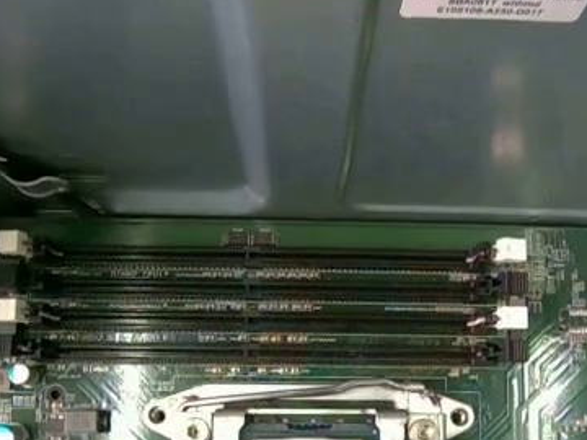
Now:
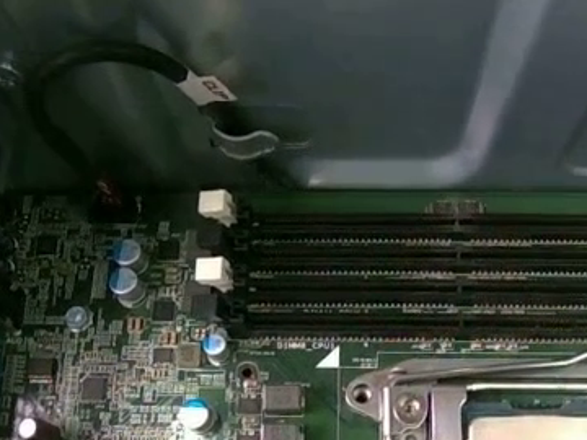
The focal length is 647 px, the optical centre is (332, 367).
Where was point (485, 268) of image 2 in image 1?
[273, 298]
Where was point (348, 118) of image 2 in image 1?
[129, 165]
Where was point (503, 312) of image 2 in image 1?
[288, 339]
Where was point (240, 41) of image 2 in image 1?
out of view
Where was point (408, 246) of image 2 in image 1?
[203, 277]
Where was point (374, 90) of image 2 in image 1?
[142, 149]
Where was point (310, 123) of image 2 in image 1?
[94, 168]
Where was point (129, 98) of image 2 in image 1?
out of view
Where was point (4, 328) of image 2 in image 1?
out of view
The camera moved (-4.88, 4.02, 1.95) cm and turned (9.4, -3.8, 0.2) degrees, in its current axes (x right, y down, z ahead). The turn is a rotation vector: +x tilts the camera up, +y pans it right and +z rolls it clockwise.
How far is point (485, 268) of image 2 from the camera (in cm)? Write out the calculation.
Same point in image 1: (273, 298)
Lens distortion: small
Corrected for the turn = (273, 298) rotated by (-9.4, 3.8, -0.2) degrees = (316, 405)
Disparity in x = 316 − 485 = -169 px
Pixels from centre = 316 − 332 = -16 px
Depth = (focal length × move right − pixels from centre × move ahead) ÷ disparity = (647 × (-4.88) − (-16) × 1.95) ÷ (-169) = (-3157.36 − (-31.2)) ÷ (-169) = -3126.16 ÷ (-169) = 18.5 cm
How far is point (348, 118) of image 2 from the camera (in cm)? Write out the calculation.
Same point in image 1: (129, 165)
Lens distortion: small
Corrected for the turn = (129, 165) rotated by (-9.4, 3.8, -0.2) degrees = (181, 280)
Disparity in x = 181 − 348 = -167 px
Pixels from centre = 181 − 332 = -151 px
Depth = (focal length × move right − pixels from centre × move ahead) ÷ disparity = (647 × (-4.88) − (-151) × 1.95) ÷ (-167) = (-3157.36 − (-294.45)) ÷ (-167) = -2862.91 ÷ (-167) = 17.1 cm
